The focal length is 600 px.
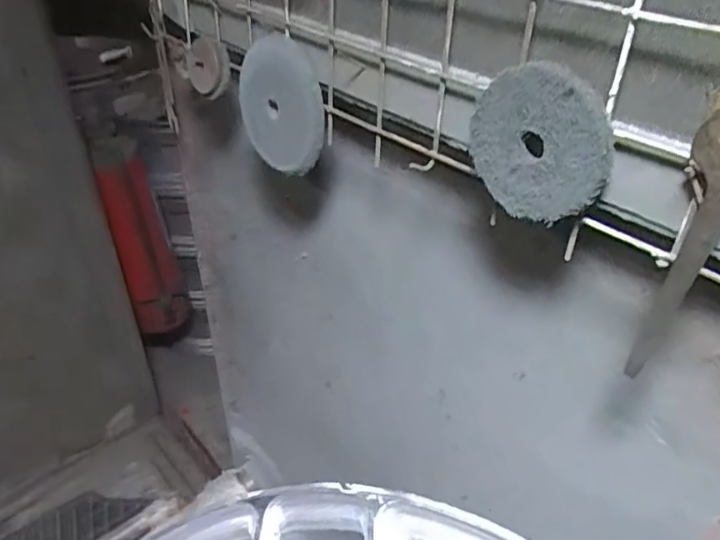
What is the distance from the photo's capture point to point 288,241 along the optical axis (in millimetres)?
680

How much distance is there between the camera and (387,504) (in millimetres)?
302

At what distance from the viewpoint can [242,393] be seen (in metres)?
0.93

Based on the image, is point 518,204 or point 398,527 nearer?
point 398,527

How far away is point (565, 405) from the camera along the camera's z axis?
48.5 centimetres

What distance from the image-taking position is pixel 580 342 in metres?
0.45

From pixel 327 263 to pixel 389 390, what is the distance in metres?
0.15

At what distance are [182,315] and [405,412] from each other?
0.96m

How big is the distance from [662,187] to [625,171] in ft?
0.07

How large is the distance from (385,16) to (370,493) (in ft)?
0.98

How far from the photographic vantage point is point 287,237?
678 millimetres

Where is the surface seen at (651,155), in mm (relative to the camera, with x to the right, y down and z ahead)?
(146, -57, 300)

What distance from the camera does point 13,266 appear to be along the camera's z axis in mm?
1230

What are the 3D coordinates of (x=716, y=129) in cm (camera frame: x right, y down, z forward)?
(15.9, -6.3, 26.9)

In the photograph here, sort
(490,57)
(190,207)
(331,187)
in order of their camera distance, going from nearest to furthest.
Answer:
1. (490,57)
2. (331,187)
3. (190,207)

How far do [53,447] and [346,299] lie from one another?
1.13 metres

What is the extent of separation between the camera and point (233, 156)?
0.65 metres

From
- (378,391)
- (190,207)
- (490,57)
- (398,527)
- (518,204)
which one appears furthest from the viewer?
(190,207)

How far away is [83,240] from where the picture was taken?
127.2cm

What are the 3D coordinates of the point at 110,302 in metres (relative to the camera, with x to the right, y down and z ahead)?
(-0.566, 0.075, 1.361)

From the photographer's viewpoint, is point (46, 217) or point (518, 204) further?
point (46, 217)

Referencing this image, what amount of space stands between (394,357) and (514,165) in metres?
0.31

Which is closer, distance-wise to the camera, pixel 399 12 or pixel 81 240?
pixel 399 12
